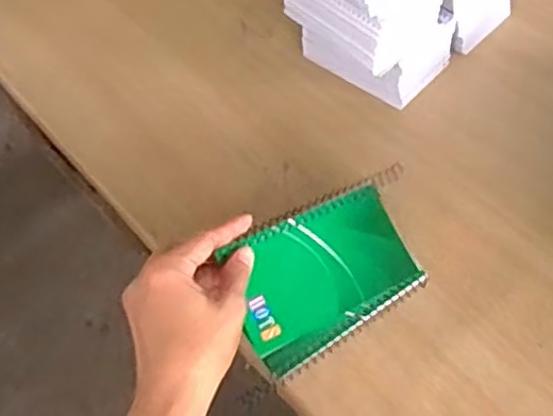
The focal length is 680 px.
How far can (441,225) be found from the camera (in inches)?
21.78

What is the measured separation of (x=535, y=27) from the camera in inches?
26.10

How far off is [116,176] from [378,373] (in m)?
0.31

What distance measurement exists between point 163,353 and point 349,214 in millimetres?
172

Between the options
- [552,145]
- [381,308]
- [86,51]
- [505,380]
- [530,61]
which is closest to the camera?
[505,380]

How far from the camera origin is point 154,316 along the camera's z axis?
1.446 feet

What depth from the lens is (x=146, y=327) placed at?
0.44 metres

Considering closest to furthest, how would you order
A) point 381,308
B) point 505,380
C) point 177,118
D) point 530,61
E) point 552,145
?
1. point 505,380
2. point 381,308
3. point 552,145
4. point 530,61
5. point 177,118

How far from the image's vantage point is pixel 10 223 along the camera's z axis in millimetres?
2104

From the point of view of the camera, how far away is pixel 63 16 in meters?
0.85

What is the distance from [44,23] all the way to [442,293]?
0.59 m

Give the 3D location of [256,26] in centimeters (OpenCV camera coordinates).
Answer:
(-2.1, -19.9, 74.1)

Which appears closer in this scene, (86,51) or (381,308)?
(381,308)

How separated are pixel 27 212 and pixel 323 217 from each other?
1725 millimetres

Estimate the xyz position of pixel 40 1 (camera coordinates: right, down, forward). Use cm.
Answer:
(-28.2, -25.5, 87.5)

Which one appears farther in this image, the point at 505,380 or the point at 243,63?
the point at 243,63

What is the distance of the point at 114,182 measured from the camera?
657mm

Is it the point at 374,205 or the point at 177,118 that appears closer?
the point at 374,205

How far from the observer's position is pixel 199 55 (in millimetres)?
736

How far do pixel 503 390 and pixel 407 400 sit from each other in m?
0.07

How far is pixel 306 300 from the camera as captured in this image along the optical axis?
50.6 cm

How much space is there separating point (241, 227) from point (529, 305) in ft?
0.72

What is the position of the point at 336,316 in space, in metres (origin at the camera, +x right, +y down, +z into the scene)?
(0.046, 0.077, 0.505)
